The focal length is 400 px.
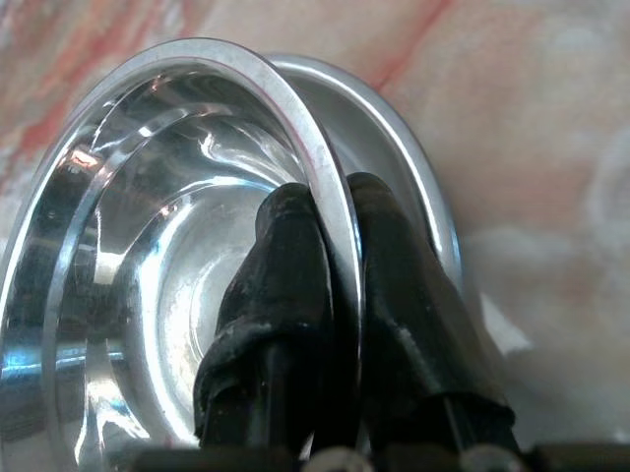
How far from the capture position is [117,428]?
0.146 metres

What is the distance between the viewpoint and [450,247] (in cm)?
10.7

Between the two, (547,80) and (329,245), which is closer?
(329,245)

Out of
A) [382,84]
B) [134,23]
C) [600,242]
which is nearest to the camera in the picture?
[600,242]

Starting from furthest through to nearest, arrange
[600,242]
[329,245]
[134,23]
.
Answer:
1. [134,23]
2. [600,242]
3. [329,245]

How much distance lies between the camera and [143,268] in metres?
0.158

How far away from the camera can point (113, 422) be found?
0.483 feet

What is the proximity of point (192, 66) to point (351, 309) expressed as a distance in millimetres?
76

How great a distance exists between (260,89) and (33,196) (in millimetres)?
114

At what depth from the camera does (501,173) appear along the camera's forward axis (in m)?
0.115

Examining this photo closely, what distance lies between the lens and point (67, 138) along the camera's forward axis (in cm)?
14.0

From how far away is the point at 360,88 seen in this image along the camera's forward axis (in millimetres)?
134

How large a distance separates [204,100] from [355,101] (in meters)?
0.048

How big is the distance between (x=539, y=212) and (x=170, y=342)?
0.131 m

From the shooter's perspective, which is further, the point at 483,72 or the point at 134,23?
the point at 134,23

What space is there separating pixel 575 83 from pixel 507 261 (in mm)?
54

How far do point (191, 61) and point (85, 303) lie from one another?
10.9cm

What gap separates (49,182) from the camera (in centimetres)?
14.6

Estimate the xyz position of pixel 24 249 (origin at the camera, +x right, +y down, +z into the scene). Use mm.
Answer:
(-109, 7, 149)

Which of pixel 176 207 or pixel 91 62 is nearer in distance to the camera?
pixel 176 207

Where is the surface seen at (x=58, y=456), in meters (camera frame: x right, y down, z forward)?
(-0.091, 0.080, 0.142)

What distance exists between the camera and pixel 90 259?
0.158 meters

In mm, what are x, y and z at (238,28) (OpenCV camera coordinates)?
(-38, -102, 199)
